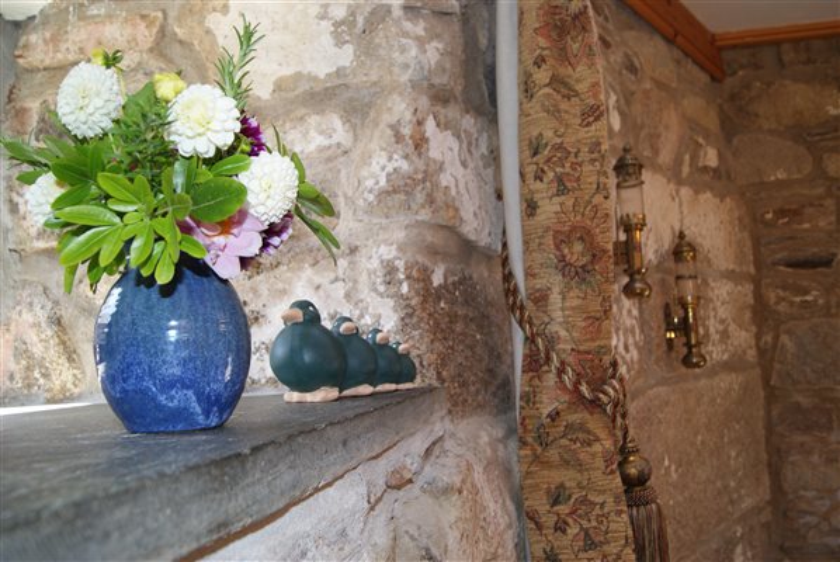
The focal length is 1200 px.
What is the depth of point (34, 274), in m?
1.777
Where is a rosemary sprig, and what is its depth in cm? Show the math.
Pixel: (238, 63)
Edges: (236, 107), (247, 21)
Span in pixels = √((247 - 236)² + (107 - 21)²) = 87 px
Physical span ≈ 9.0 cm
Distance from the camera = focal length × physical span / span in pixels = 1200 × 9.0 / 87 = 124.1 cm
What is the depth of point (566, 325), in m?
1.814
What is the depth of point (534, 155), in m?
1.835
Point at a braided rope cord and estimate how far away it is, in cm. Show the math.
Pixel: (559, 364)
Edges: (502, 239), (628, 437)
Span in pixels = √((628 - 502)² + (437 - 239)²) = 235 px
Physical span ≈ 35.2 cm
Distance from the camera = focal length × physical span / span in pixels = 1200 × 35.2 / 235 = 179.7 cm
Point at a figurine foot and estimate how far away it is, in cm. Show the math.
Pixel: (313, 395)
Edges: (283, 398), (337, 394)
Span in pixels = √((337 - 283)² + (398 - 394)²) = 54 px
Physical span ≈ 6.7 cm
Distance from the camera = focal length × physical span / span in pixels = 1200 × 6.7 / 54 = 148.9 cm
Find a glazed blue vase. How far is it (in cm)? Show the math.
Pixel: (173, 350)
Edges: (163, 430), (184, 256)
Span in pixels = √((184 - 163)² + (430 - 256)²) = 175 px
Physical span ≈ 17.4 cm
Distance from the camera = focal length × physical span / span in pixels = 1200 × 17.4 / 175 = 119.3 cm
